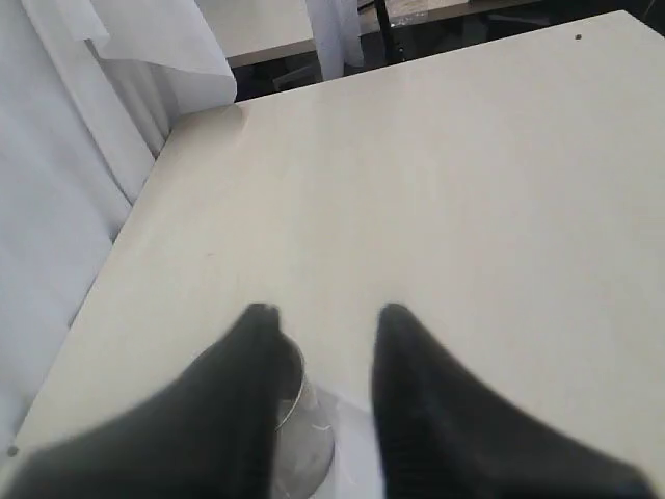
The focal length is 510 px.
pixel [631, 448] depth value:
29.4 cm
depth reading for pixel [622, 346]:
34.2 cm
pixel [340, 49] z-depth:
96.7 cm
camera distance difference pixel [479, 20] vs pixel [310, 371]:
92.3 cm
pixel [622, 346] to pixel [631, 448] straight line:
7.1 cm
